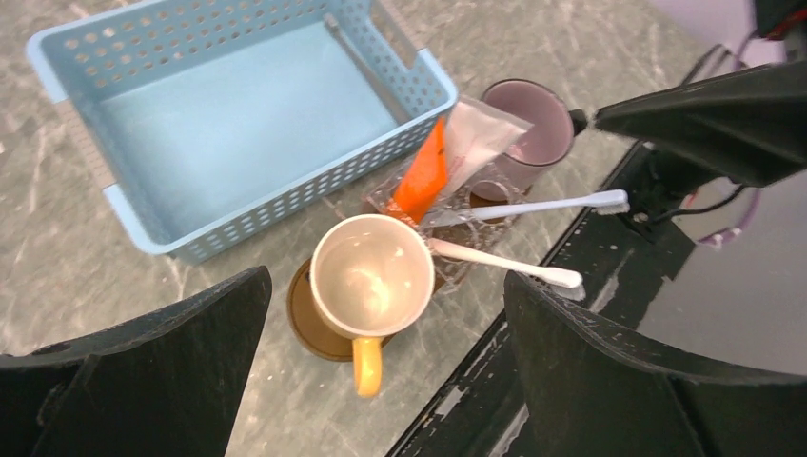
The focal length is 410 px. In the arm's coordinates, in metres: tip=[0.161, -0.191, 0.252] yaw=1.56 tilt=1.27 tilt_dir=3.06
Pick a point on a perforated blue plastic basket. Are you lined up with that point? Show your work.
Perforated blue plastic basket: pixel (223, 109)
Spot straight below the gripper: (349, 326)
Gap right in the image ≈ -0.129 m
Gap up in the image ≈ 0.227 m
Image right, in the arm's axes = (cos(yaw), sin(yaw)) = (cos(1.56), sin(1.56)) = (0.011, 1.000)
Image up, in the arm's axes = (-sin(yaw), cos(yaw)) = (-1.000, 0.011)
Move = gap right · image right + gap up · image up = -0.129 · (0.011, 1.000) + 0.227 · (-1.000, 0.011) = (-0.228, -0.127) m
Target = tip + move = (0.161, -0.191) + (-0.228, -0.127) = (-0.067, -0.318) m
Distance to move = √((-0.228)² + (-0.127)²) = 0.261 m
Lined up (within 0.02 m)? 0.261 ≥ 0.02, so no
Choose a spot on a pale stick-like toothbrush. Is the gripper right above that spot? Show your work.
Pale stick-like toothbrush: pixel (564, 280)
Spot straight below the gripper: (349, 326)
Gap right in the image ≈ 0.112 m
Gap up in the image ≈ 0.020 m
Image right, in the arm's axes = (cos(yaw), sin(yaw)) = (cos(1.56), sin(1.56)) = (0.011, 1.000)
Image up, in the arm's axes = (-sin(yaw), cos(yaw)) = (-1.000, 0.011)
Move = gap right · image right + gap up · image up = 0.112 · (0.011, 1.000) + 0.020 · (-1.000, 0.011) = (-0.019, 0.112) m
Target = tip + move = (0.161, -0.191) + (-0.019, 0.112) = (0.142, -0.079) m
Distance to move = √((-0.019)² + 0.112²) = 0.114 m
Lined up (within 0.02 m)? 0.114 ≥ 0.02, so no
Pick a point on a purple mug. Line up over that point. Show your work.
Purple mug: pixel (520, 97)
Spot straight below the gripper: (349, 326)
Gap right in the image ≈ 0.147 m
Gap up in the image ≈ 0.216 m
Image right, in the arm's axes = (cos(yaw), sin(yaw)) = (cos(1.56), sin(1.56)) = (0.011, 1.000)
Image up, in the arm's axes = (-sin(yaw), cos(yaw)) = (-1.000, 0.011)
Move = gap right · image right + gap up · image up = 0.147 · (0.011, 1.000) + 0.216 · (-1.000, 0.011) = (-0.214, 0.149) m
Target = tip + move = (0.161, -0.191) + (-0.214, 0.149) = (-0.053, -0.042) m
Distance to move = √((-0.214)² + 0.149²) = 0.261 m
Lined up before moving (within 0.02 m)? 0.261 ≥ 0.02, so no
